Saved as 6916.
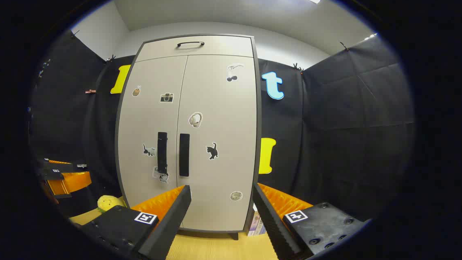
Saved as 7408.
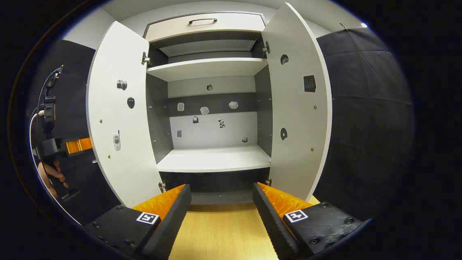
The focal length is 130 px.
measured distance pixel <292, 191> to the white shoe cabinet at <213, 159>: 38.0 centimetres.
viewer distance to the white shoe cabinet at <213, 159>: 58.1 centimetres.
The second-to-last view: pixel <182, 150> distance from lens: 35.3 centimetres.
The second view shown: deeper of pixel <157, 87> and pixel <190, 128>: Pixel <190, 128>.
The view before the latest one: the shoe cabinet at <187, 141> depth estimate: 35.6 centimetres.
